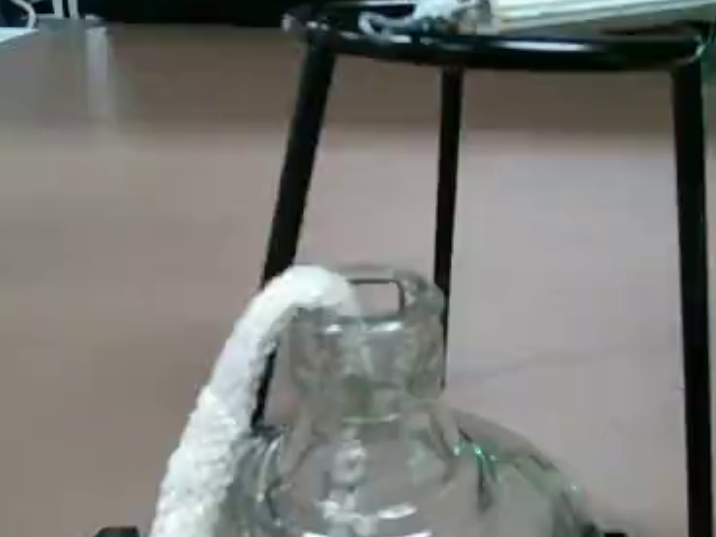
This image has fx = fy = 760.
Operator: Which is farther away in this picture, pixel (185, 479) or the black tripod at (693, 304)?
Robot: Looks like the black tripod at (693, 304).
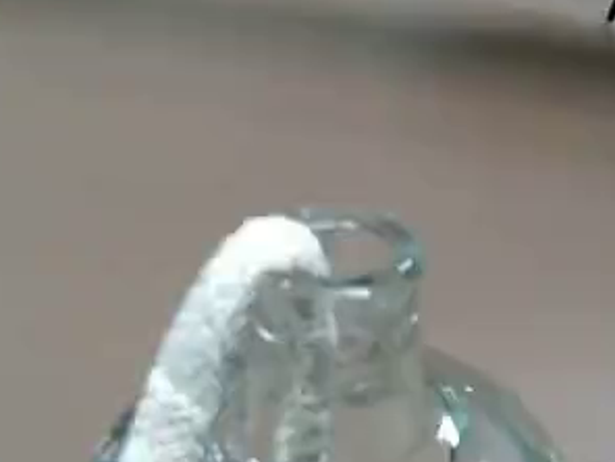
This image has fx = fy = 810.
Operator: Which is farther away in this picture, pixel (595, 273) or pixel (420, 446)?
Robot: Looks like pixel (595, 273).
